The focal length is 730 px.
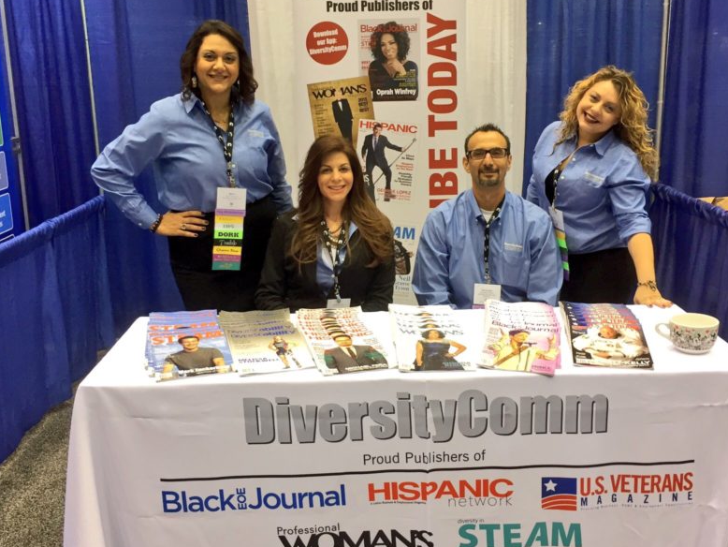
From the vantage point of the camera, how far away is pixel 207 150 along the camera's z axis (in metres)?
2.65

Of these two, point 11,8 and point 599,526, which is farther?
point 11,8

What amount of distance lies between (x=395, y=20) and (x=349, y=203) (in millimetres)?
1721

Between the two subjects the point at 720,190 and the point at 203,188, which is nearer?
the point at 203,188

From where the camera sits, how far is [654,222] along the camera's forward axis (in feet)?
12.4

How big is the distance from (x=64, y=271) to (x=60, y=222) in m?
0.23

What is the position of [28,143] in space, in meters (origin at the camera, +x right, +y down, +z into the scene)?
(-1.76, -0.68, 3.81)

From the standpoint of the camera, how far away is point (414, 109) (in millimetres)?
3763

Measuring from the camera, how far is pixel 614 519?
172 centimetres

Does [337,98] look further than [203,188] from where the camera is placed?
Yes

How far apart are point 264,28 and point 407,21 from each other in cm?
73

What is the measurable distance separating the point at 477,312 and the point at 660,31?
8.17 feet

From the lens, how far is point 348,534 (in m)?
1.74

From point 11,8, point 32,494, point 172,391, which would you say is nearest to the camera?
point 172,391

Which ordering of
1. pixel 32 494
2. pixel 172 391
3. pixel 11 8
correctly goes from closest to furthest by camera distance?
pixel 172 391 < pixel 32 494 < pixel 11 8

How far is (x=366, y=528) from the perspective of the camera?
1735 mm

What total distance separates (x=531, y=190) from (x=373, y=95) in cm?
124

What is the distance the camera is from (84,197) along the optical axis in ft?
12.8

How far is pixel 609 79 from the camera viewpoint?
8.12 ft

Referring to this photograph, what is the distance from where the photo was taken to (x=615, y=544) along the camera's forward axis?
5.72ft

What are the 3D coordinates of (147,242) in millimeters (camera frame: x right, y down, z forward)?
(-1159, -169, 3900)

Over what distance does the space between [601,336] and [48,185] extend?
10.2 ft

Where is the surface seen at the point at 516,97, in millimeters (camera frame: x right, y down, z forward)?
(806, -925, 3781)
